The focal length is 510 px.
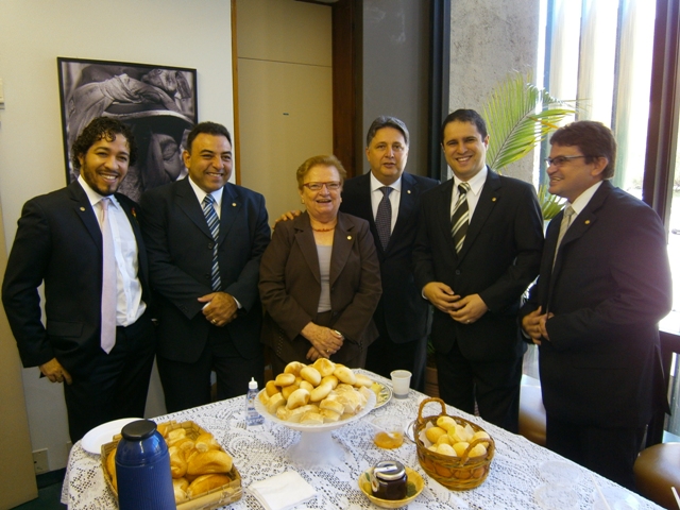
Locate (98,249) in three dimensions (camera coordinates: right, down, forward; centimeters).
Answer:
(-106, -3, 223)

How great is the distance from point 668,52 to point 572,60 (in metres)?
0.83

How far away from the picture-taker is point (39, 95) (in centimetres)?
268

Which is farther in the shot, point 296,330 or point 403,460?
point 296,330

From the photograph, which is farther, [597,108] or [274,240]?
[597,108]

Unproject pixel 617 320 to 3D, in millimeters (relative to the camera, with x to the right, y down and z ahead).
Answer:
(987, 232, 1800)

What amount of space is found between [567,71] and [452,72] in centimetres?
84

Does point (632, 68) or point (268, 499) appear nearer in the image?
point (268, 499)

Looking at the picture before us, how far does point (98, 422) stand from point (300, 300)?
1062mm

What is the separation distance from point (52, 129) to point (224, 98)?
0.98 meters

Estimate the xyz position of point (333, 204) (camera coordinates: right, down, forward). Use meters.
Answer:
(-0.03, -0.24, 2.41)

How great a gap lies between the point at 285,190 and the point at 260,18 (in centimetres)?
121

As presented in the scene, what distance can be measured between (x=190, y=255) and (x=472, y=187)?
1.41 m

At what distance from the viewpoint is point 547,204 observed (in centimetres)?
318

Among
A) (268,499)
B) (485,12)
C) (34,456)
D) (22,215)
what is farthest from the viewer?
(485,12)

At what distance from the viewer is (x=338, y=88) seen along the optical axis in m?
3.82

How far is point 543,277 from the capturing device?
2121 millimetres

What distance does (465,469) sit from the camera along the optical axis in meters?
1.27

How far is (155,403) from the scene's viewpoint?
322cm

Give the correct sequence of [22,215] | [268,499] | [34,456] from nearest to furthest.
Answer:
[268,499]
[22,215]
[34,456]

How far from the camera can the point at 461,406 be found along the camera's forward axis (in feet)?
8.22

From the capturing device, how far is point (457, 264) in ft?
7.79

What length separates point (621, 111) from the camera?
2994mm
